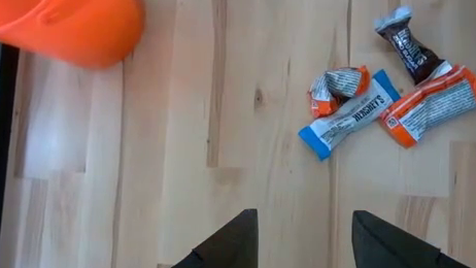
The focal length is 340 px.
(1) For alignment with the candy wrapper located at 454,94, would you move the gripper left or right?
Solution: Right
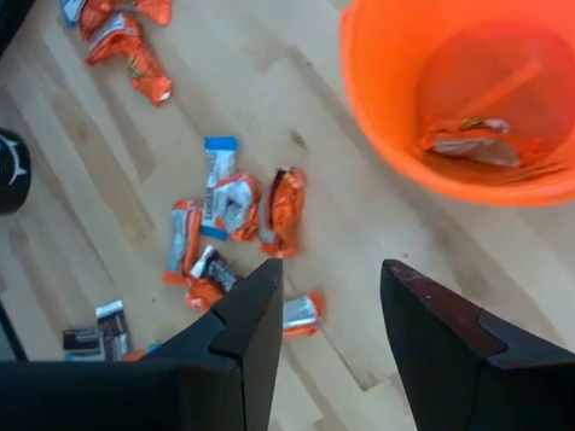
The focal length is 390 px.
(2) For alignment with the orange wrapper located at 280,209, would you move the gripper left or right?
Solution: Left
